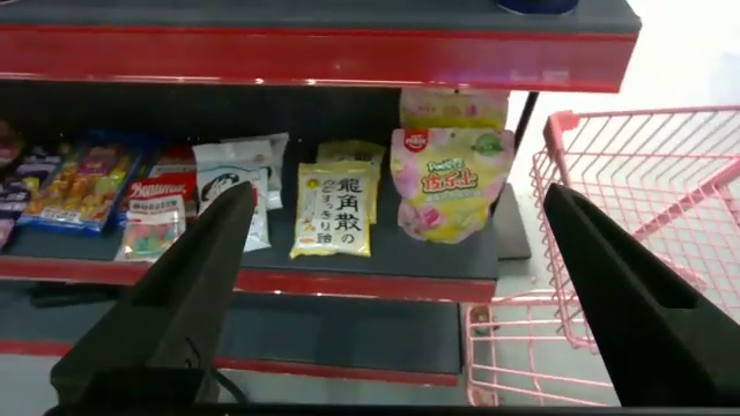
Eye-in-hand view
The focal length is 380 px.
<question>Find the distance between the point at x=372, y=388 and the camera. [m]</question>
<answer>about 0.985 meters</answer>
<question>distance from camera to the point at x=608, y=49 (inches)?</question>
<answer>about 10.6 inches</answer>
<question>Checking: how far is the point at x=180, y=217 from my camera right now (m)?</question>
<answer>about 0.638 meters</answer>
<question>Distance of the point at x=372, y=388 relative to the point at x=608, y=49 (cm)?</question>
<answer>about 94.1 centimeters</answer>
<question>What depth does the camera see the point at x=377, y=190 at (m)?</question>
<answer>about 0.707 meters</answer>
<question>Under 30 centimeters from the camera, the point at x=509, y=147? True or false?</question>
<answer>false</answer>
